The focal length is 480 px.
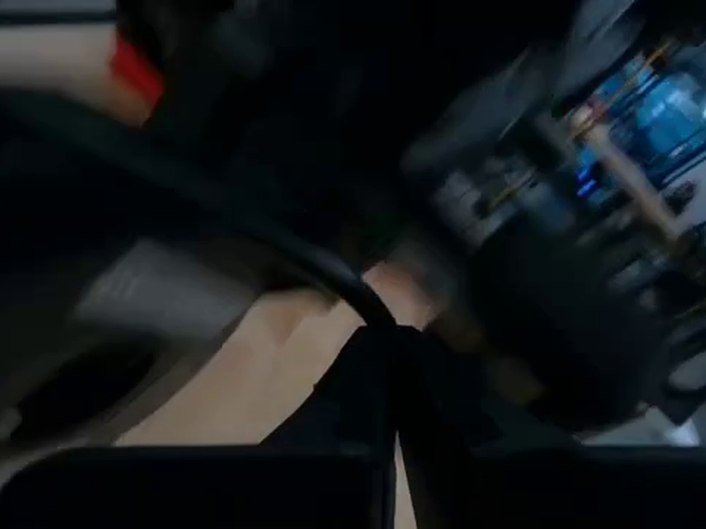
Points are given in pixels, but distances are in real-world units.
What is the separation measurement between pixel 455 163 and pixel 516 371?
5.1cm

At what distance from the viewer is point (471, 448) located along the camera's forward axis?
0.058 meters

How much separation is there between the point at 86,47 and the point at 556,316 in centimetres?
54.0

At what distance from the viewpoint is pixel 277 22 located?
0.114 metres

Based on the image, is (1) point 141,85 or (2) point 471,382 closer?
(2) point 471,382

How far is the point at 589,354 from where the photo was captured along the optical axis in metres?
0.094

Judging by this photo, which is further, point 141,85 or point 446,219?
point 141,85

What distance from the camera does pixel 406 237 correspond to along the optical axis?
117 mm

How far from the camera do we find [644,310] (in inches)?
3.46

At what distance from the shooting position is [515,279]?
0.099m

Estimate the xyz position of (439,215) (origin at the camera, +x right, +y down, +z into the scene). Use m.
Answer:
(0.020, -0.012, 0.114)

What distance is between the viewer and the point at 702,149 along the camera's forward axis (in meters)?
3.541

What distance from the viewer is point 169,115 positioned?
11.4 centimetres

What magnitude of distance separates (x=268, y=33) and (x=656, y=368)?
4.30 inches

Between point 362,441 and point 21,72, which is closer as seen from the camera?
point 362,441

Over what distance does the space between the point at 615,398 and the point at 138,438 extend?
10.98 inches

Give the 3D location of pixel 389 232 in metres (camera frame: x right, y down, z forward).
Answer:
(0.009, -0.008, 0.118)

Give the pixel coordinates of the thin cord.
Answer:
[366,306]
